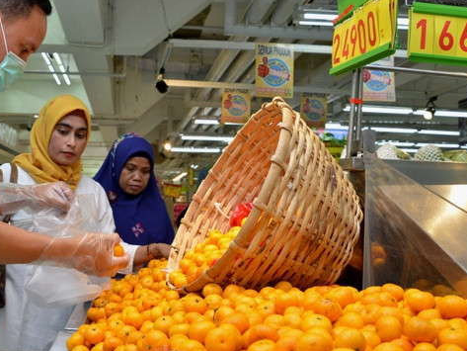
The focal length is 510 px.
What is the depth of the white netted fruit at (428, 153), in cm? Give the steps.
Endpoints: (414, 153), (443, 153)
Real span ≈ 15.3 cm
Apparent span = 443 - 414 = 29 px
Depth = focal length * real span / apparent span = 510 * 15.3 / 29 = 269.1 cm
